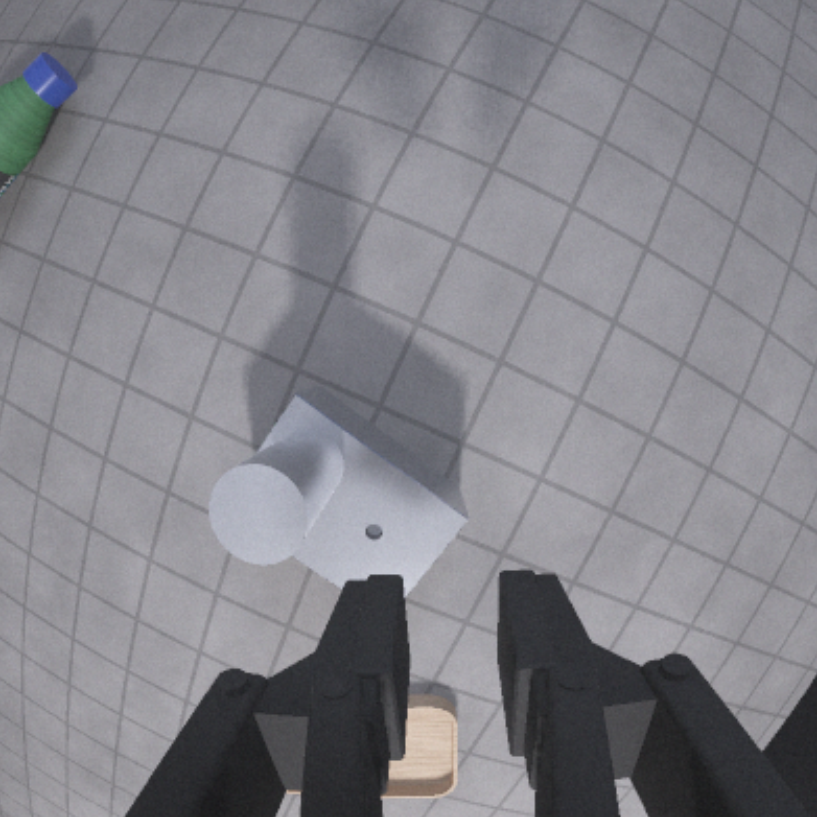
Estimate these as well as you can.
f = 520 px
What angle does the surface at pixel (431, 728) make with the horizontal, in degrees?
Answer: about 0 deg
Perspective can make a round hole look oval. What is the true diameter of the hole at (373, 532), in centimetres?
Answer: about 0.6 cm
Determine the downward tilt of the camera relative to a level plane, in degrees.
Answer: about 84 deg
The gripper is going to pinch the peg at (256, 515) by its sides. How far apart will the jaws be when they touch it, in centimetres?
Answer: about 2.5 cm
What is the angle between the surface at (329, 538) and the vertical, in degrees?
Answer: about 90 deg
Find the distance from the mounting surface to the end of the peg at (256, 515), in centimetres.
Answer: about 6.0 cm
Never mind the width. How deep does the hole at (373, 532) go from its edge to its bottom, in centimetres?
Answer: about 0.5 cm
